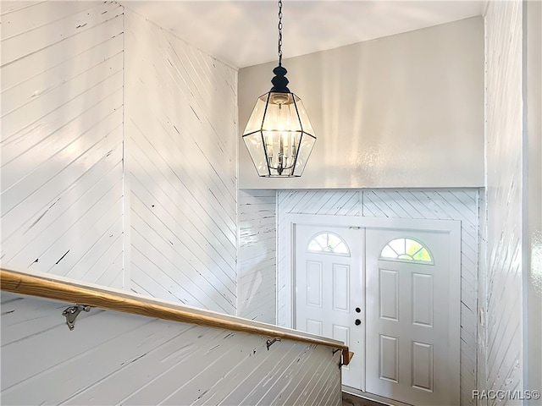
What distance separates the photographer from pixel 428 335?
3.12 m

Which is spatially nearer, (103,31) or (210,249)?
(103,31)

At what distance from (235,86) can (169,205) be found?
1.30 m

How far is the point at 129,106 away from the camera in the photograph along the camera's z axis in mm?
2090

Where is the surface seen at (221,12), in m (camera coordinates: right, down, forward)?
(-0.31, -1.18, 2.11)

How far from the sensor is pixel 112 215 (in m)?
2.00

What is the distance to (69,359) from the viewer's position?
59cm

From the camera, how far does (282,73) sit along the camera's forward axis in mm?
1637

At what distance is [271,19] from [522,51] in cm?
153

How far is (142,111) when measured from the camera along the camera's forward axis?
7.13 ft

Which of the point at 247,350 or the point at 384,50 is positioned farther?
the point at 384,50

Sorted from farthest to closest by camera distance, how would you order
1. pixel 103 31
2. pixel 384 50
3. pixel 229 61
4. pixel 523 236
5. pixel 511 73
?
pixel 229 61, pixel 384 50, pixel 103 31, pixel 511 73, pixel 523 236

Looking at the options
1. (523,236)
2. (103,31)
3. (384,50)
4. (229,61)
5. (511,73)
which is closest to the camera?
(523,236)

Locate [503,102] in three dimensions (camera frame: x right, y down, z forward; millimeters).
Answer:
(1013, -437, 1480)

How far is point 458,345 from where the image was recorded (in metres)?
2.97

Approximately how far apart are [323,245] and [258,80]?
69.6 inches

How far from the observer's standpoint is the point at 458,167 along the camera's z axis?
224cm

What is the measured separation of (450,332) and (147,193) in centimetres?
280

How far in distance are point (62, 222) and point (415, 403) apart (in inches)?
131

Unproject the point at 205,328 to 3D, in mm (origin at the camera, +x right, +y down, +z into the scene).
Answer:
(-184, 353, 953)

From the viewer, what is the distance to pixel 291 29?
7.66 feet

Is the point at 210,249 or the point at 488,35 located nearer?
the point at 488,35

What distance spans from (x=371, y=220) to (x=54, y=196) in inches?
102
